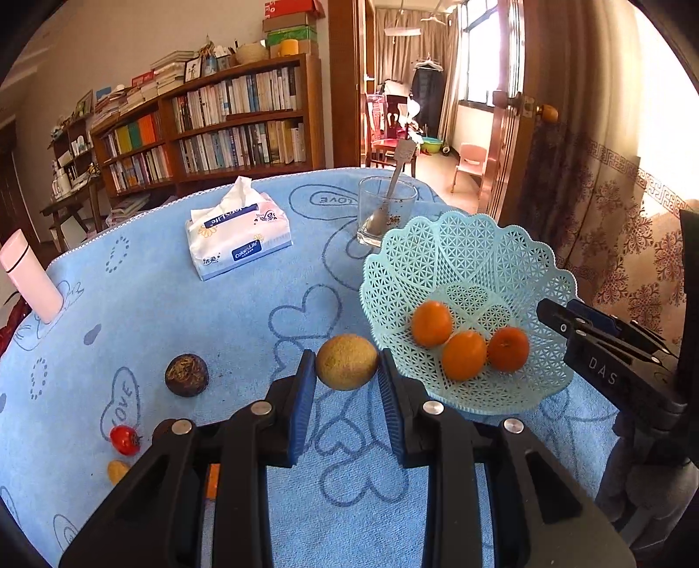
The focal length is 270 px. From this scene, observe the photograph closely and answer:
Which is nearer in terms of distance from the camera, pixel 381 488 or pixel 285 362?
pixel 381 488

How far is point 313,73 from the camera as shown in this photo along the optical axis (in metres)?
0.869

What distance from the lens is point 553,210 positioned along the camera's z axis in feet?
2.496

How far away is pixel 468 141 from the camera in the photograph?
3130mm

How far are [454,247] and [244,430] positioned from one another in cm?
27.9

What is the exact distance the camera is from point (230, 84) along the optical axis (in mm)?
901

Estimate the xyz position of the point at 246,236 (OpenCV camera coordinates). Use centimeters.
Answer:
(-11.7, -6.0, 29.6)

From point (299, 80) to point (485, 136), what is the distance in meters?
2.761

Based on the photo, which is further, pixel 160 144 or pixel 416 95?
pixel 416 95

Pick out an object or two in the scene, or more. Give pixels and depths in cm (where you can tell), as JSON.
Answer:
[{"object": "kiwi", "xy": [347, 362], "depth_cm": 10.9}, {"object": "dark round fruit", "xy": [186, 375], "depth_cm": 18.7}, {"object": "small red tomato-like fruit", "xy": [125, 440]}, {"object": "mint lattice basket", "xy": [470, 245], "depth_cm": 27.9}]

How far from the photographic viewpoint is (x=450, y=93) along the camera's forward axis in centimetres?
322.7

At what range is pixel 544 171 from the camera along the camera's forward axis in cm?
71.3

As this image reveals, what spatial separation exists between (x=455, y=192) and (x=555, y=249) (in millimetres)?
2044

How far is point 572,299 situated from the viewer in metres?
0.173

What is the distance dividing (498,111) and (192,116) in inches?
64.15

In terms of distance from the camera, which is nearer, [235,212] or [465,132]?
[235,212]

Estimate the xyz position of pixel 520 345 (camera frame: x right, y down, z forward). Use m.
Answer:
(0.142, 0.047, 0.183)

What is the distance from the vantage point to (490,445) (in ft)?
0.198
